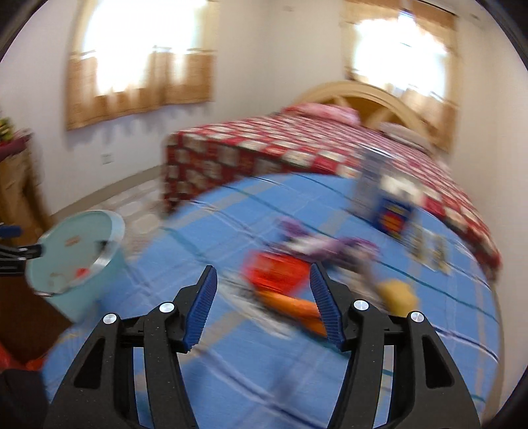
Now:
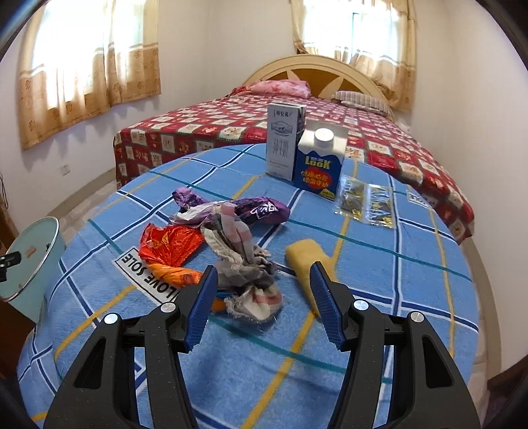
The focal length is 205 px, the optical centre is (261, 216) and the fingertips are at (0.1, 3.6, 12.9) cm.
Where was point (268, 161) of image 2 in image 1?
[349, 199]
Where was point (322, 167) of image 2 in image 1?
[398, 213]
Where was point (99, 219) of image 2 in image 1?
[185, 232]
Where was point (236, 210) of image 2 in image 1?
[341, 247]
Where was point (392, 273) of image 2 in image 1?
[446, 310]
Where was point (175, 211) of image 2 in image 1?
[277, 239]
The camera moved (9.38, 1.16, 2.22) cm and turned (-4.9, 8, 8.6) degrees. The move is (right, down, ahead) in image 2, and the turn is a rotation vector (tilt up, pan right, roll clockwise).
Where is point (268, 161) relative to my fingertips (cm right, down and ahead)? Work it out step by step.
Match in image 1: (349, 199)
Lens distortion: too large to triangulate
Estimated depth ≈ 34.7 cm
Right of the camera ≈ 1.2 cm
Down from the camera ≈ -9.5 cm
From the fingertips = (right, down, depth) − fingertips = (1.2, -9.5, 34.7) − (0.1, 3.6, 12.9) = (1.1, -13.1, 21.8) cm
Would the fingertips close on that exact spot? no
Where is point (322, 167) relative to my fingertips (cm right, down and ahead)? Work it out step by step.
Match in image 1: (398, 213)
Lens distortion: too large to triangulate
Estimated depth ≈ 29.2 cm
Right of the camera ≈ 9.2 cm
Down from the camera ≈ -7.4 cm
From the fingertips = (right, down, depth) − fingertips = (9.2, -7.4, 29.2) − (0.1, 3.6, 12.9) = (9.1, -11.0, 16.3) cm
Would the fingertips close on that exact spot? no
